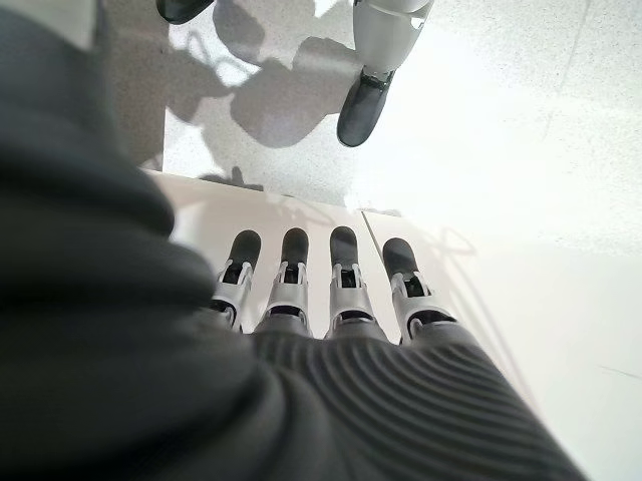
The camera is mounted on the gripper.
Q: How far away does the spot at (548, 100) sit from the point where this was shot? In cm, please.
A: The depth is 52cm.
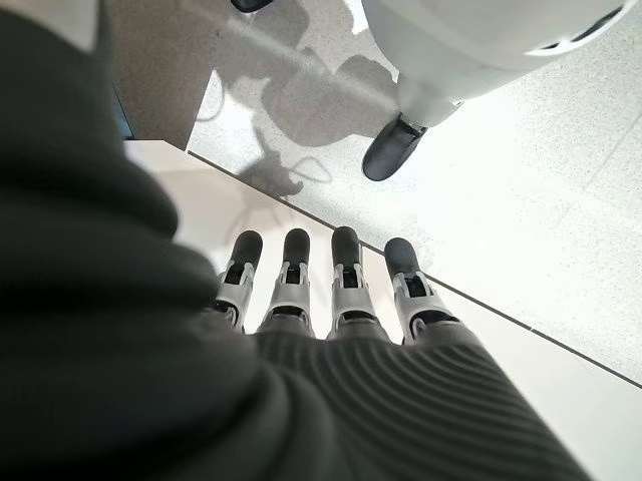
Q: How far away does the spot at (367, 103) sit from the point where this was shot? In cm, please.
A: The depth is 53cm.
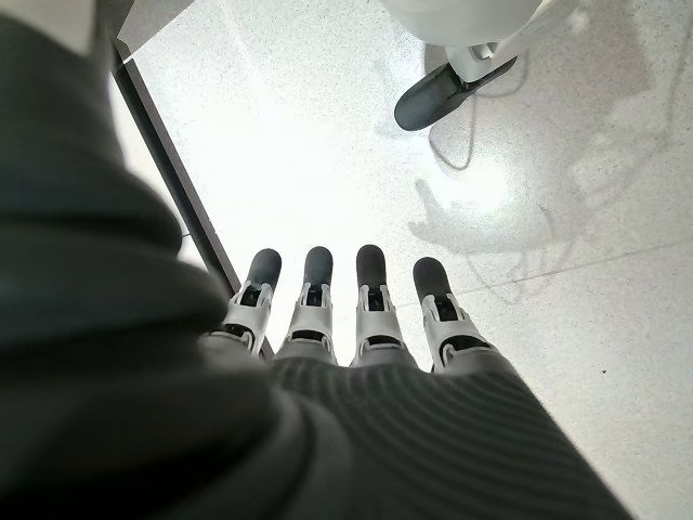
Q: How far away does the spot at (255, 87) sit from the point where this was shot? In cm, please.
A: The depth is 64cm.
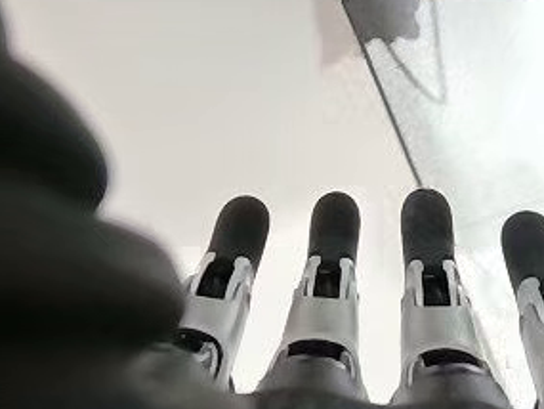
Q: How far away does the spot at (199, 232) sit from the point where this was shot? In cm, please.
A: The depth is 24cm.
